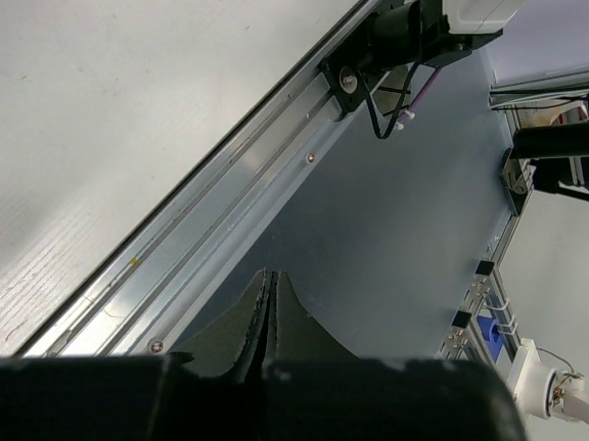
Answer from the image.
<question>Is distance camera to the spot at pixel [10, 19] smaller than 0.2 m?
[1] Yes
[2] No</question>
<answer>[2] No</answer>
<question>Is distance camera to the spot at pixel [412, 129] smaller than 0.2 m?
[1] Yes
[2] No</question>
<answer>[2] No</answer>
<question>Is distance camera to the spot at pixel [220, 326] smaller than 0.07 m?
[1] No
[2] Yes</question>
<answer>[1] No</answer>
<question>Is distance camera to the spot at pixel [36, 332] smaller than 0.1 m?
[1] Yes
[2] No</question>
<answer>[2] No</answer>
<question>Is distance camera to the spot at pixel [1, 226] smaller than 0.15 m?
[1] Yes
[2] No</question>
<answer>[2] No</answer>
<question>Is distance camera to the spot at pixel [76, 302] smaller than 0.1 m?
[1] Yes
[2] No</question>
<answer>[2] No</answer>
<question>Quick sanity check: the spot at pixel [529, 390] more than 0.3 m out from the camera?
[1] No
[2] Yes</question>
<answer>[2] Yes</answer>
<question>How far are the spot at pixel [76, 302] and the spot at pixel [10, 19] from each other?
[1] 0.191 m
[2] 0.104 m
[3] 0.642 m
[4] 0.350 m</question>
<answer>[1] 0.191 m</answer>
